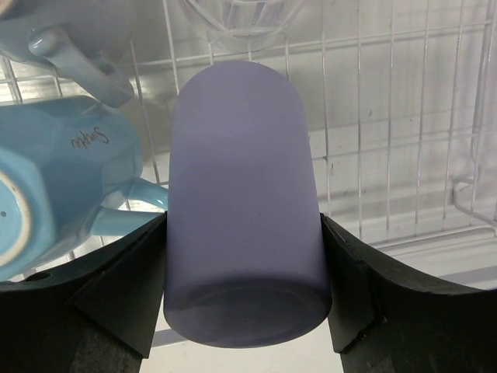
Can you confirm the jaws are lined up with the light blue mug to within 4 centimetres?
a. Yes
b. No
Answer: b
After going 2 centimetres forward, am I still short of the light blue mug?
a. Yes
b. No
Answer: b
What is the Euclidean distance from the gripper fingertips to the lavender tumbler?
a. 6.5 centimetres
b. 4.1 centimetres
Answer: b
